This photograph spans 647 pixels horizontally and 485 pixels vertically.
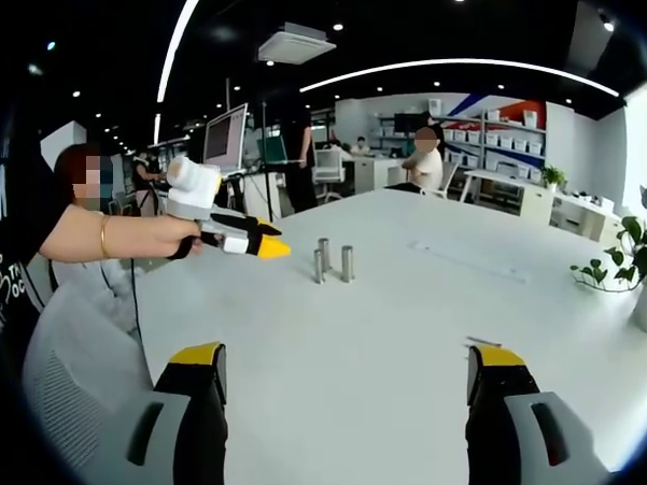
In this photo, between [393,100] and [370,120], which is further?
[370,120]

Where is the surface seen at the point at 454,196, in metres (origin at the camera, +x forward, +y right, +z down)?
(4.163, 2.748, -0.994)

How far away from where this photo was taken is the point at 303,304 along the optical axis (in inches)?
13.84

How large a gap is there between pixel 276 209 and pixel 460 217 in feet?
6.516

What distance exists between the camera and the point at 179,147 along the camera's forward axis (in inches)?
158.75

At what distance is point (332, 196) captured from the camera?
3.723 meters

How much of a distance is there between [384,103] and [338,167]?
3119 mm

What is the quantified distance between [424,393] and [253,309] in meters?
0.275

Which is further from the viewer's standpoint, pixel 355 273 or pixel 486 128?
pixel 486 128

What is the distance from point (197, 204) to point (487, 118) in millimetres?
5647

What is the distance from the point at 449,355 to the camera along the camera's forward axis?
228 millimetres

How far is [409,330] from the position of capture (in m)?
0.281

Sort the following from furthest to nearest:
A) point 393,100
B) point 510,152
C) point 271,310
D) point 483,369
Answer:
point 393,100
point 510,152
point 271,310
point 483,369

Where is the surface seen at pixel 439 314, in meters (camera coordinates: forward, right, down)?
(0.300, 0.174, 0.109)

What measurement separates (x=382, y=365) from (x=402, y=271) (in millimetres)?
223

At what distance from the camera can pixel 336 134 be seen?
6.210m

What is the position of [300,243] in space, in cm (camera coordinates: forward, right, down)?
(57.1, -5.7, 0.3)

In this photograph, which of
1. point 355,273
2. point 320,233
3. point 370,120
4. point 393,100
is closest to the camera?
point 355,273

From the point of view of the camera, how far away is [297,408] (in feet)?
0.620

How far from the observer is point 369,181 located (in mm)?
3501

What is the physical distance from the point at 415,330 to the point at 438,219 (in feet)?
1.741

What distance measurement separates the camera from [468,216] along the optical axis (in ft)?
2.359

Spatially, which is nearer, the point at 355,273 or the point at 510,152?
the point at 355,273
